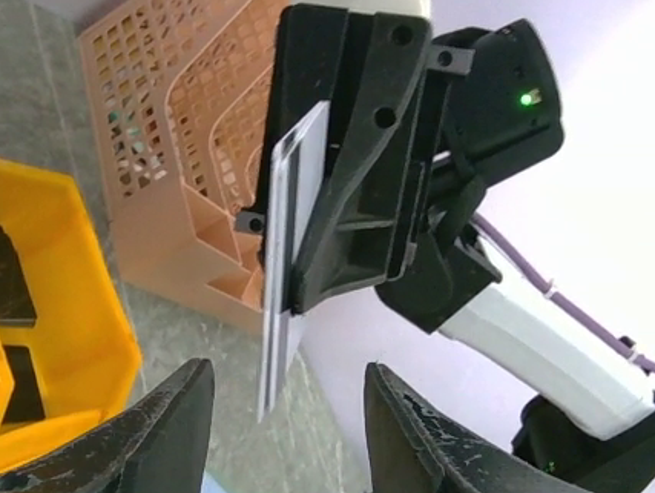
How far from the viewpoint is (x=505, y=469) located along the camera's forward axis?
8.0 centimetres

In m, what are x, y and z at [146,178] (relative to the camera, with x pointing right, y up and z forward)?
(-0.177, 0.065, 0.585)

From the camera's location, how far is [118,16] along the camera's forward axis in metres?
0.67

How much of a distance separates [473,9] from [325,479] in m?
0.68

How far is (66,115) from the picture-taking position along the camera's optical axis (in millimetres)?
599

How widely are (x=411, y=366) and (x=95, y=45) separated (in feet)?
2.01

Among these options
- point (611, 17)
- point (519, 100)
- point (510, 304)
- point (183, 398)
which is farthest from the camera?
point (611, 17)

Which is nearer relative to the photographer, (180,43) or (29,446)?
(29,446)

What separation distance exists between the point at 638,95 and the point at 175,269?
651mm

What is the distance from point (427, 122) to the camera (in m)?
0.25

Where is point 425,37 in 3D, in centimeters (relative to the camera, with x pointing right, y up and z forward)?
(3.5, 7.5, 22.6)

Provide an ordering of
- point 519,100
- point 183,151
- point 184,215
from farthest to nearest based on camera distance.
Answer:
point 183,151 → point 184,215 → point 519,100

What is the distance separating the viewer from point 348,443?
914 mm

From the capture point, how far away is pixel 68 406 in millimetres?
392

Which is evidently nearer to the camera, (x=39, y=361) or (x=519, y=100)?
(x=519, y=100)

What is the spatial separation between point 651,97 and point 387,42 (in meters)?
0.73

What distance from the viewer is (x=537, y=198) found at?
0.86 meters

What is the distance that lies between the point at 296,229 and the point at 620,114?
79.0 cm

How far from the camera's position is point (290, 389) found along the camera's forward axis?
0.80m

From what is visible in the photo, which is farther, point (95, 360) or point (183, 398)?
point (95, 360)

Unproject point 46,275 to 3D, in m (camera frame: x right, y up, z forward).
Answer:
(-0.194, -0.020, 0.404)

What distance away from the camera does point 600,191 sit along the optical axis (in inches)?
33.21

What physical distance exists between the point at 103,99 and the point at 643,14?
68.9 cm
